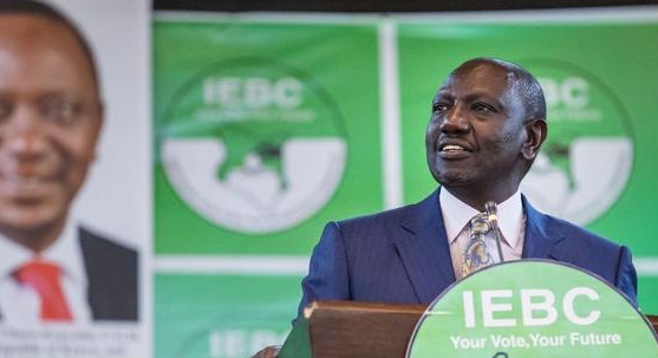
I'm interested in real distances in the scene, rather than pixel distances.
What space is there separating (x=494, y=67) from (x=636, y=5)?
6.29 m

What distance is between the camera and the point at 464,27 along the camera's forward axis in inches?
487

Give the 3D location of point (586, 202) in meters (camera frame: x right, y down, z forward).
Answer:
(0.90, 0.08, 12.13)

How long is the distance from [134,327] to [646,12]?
226 cm

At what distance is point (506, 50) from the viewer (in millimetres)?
12328

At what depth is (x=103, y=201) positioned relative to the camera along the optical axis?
1181 centimetres

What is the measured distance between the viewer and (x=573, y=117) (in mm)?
12234

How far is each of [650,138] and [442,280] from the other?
20.1ft

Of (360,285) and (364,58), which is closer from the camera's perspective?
(360,285)

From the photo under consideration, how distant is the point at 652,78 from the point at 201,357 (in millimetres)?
1963

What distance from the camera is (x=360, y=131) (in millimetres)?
12175

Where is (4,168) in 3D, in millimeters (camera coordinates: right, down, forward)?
(-1109, -36, 11792)

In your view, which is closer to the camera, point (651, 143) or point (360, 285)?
point (360, 285)

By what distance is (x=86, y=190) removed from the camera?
38.9 ft

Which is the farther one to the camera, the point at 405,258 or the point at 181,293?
the point at 181,293

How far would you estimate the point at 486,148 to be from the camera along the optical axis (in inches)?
257

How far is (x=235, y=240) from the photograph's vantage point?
11989 mm

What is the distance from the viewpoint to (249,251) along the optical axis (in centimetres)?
1198

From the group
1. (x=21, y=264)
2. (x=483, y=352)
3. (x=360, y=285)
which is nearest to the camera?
(x=483, y=352)

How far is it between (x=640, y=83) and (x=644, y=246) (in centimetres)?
62

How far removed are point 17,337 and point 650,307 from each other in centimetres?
225

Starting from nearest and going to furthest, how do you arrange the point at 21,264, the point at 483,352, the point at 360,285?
the point at 483,352
the point at 360,285
the point at 21,264

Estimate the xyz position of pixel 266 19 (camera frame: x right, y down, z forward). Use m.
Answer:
(-0.22, -0.57, 12.26)
